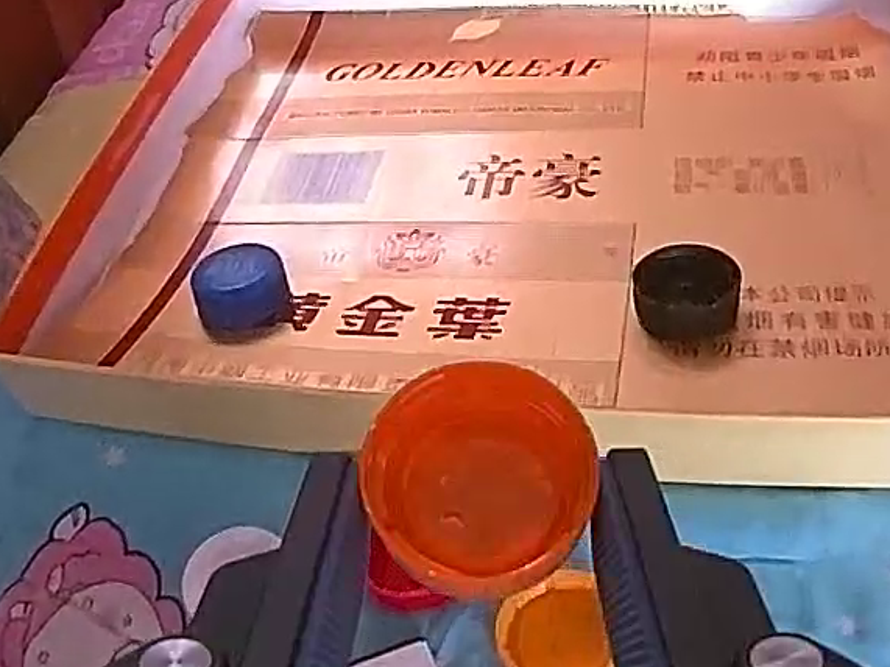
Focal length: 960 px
Scanning the photo from top to bottom, do you reach the blue round cap at 239,285 before the orange cap at 480,462?
1. yes
2. no
-> 1.
Wedging a spacer between the orange cap at 480,462 and the blue round cap at 239,285, should it be placed just left or right of the orange cap at 480,462 in the image?
1. left
2. right
-> 1.
After rotating the frame by 180°, which direction from the orange cap at 480,462, left or right, would you look to find the blue round cap at 239,285?
1. left
2. right
-> 2.
A robot reported the blue round cap at 239,285 as the more distant object compared with the orange cap at 480,462. Was that report accurate?
1. yes
2. no
-> 1.
